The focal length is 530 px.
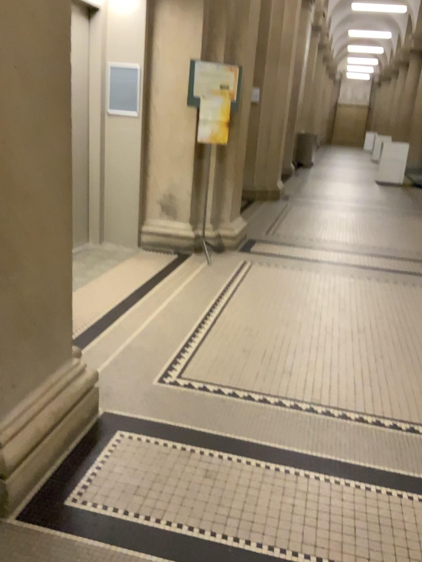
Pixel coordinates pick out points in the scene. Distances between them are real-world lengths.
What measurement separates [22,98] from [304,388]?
198 cm

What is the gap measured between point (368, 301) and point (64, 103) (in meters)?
3.05

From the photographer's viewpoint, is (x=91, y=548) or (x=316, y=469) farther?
(x=316, y=469)

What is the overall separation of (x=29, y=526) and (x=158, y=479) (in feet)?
1.62

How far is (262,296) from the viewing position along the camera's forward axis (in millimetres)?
4206

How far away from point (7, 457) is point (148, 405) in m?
0.86

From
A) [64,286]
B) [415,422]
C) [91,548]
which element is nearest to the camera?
[91,548]

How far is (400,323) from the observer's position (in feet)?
12.7

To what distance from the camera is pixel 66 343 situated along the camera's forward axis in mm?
2300

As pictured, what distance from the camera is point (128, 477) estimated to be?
206 centimetres

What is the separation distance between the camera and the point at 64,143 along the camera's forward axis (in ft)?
6.60

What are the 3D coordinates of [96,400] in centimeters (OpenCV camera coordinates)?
(-54, 57, 250)

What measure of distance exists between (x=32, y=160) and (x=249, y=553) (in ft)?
4.95

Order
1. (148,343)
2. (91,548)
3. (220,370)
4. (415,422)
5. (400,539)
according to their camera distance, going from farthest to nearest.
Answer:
(148,343) > (220,370) > (415,422) > (400,539) > (91,548)

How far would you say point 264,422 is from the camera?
8.21 feet

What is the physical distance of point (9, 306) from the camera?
1.82 metres

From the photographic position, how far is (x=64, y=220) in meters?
2.10

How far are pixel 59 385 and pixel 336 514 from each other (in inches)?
47.0

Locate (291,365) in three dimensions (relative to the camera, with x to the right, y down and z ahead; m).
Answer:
(0.47, 0.50, 3.09)

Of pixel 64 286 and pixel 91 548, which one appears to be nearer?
pixel 91 548

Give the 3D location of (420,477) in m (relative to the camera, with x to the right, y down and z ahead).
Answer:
(0.86, 0.81, 2.19)

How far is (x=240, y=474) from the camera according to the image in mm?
2129

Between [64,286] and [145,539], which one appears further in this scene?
[64,286]
